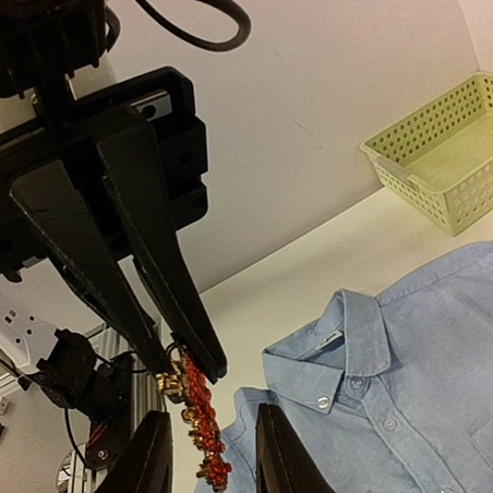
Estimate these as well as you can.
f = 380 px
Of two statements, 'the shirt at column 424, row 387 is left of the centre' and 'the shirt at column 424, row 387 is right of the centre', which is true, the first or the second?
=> The second.
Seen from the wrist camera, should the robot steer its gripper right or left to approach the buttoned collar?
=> Right.
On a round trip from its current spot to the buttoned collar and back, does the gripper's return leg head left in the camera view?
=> Yes.
